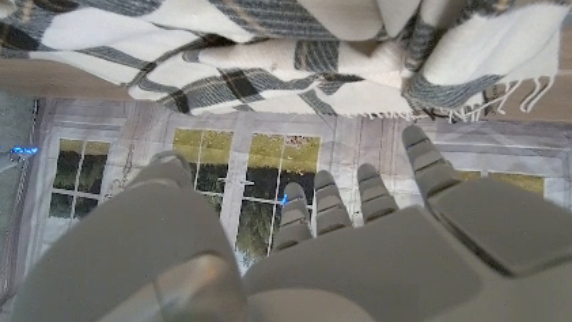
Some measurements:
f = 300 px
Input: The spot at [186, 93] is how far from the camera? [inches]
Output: The spot at [186, 93] sits about 19.6 inches away.
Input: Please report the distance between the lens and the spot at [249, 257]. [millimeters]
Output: Roughly 579 millimeters.
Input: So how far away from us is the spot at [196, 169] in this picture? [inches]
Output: Maybe 25.9 inches.
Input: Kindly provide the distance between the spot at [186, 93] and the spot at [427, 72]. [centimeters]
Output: Just about 39.0 centimeters.
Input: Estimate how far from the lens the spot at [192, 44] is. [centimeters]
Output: Looks like 36.7 centimeters.
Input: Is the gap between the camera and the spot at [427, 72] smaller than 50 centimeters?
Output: Yep.
